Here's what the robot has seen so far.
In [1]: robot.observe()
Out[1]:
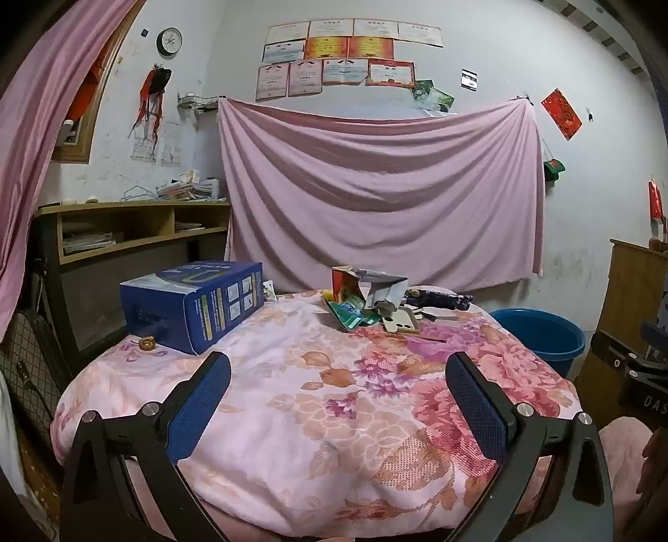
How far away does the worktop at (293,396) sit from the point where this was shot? About 19.5cm
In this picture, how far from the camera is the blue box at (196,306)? About 24.7cm
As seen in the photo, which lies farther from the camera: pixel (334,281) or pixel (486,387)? Pixel (334,281)
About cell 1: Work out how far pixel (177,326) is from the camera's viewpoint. About 23.9cm
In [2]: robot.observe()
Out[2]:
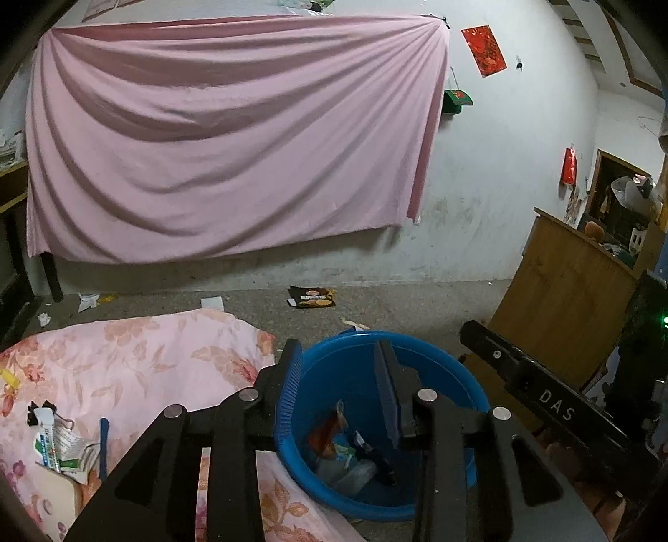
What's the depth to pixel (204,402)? About 17.7cm
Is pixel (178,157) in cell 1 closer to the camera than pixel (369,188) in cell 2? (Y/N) N
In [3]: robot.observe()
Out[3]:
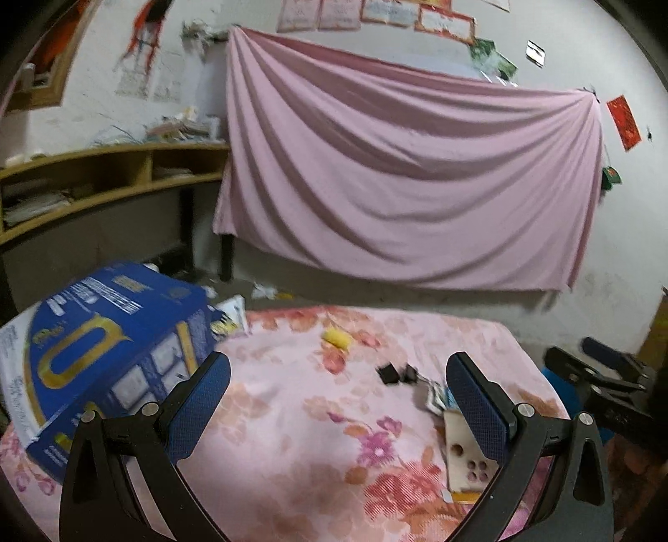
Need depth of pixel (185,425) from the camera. About 6.2cm
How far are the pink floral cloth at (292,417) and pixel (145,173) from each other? About 79.7cm
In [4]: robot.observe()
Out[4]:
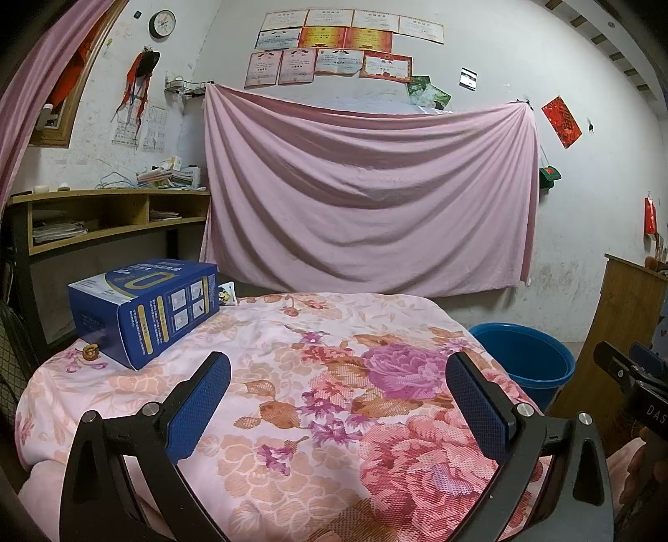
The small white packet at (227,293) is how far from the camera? About 40.2cm
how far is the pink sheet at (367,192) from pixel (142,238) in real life About 120.8cm
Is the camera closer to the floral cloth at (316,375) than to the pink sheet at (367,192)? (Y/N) Y
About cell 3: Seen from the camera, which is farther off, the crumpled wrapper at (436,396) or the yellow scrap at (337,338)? The yellow scrap
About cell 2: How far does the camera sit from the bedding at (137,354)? About 19.7cm
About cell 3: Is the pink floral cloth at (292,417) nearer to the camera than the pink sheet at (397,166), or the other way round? The pink floral cloth
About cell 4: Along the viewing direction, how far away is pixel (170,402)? About 6.6cm
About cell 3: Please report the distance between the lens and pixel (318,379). About 21.6cm
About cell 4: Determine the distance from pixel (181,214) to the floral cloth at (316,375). About 124.9cm
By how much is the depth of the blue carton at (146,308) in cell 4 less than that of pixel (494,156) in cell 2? 100.2cm
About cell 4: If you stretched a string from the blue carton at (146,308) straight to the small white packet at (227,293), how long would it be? About 19.5cm
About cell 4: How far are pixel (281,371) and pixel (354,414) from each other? About 8.6cm
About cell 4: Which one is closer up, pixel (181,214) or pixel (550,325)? Pixel (181,214)
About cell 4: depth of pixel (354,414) About 19.0cm
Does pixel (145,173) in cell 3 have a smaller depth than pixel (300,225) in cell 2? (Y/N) Y
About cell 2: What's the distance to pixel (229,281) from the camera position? About 108.9cm
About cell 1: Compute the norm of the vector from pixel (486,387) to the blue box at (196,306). About 26.6cm
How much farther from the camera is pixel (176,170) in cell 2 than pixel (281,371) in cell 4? 47.5cm
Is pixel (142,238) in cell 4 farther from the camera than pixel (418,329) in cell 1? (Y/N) Y
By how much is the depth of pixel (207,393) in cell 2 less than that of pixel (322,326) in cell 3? 10.9cm
